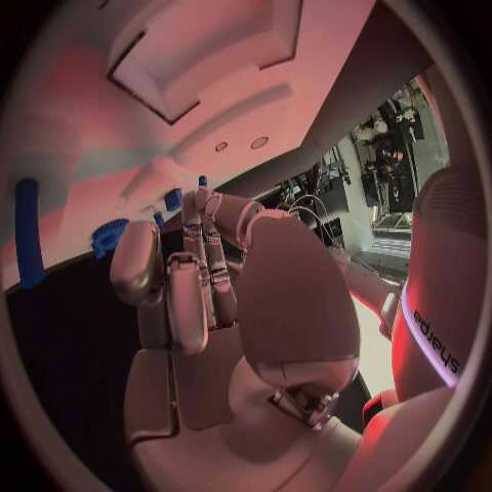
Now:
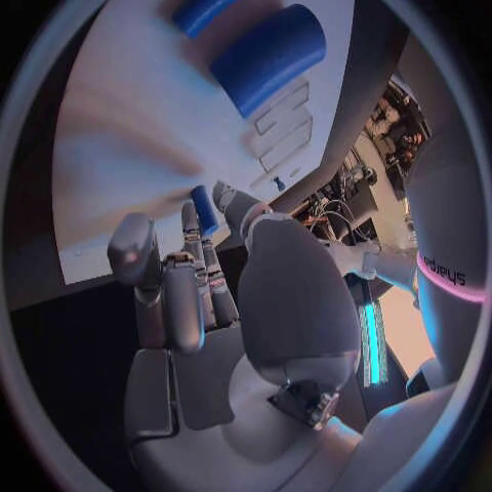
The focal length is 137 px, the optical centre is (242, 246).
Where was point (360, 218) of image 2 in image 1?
[329, 216]
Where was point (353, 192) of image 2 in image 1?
[327, 187]
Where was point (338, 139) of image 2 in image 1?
[335, 118]
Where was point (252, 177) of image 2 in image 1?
[166, 141]
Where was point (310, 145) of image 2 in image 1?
[292, 100]
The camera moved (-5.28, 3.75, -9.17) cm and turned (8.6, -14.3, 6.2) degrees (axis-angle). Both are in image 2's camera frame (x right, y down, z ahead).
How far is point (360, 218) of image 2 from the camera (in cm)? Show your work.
Match in image 1: (329, 216)
Lens distortion: too large to triangulate
Estimated depth ~ 118.1 cm
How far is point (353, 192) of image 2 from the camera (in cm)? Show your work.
Match in image 1: (327, 187)
Lens distortion: too large to triangulate
Estimated depth ~ 124.5 cm
